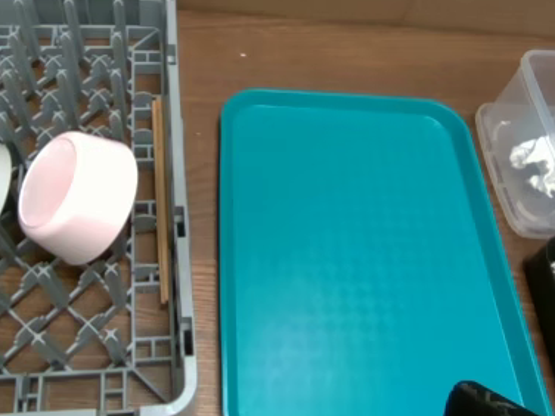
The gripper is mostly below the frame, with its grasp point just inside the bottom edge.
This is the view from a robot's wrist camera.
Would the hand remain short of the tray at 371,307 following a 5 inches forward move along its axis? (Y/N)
Y.

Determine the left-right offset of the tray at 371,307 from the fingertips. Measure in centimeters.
Close to 15.4 centimeters to the right.

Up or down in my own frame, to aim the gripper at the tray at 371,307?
Move down.

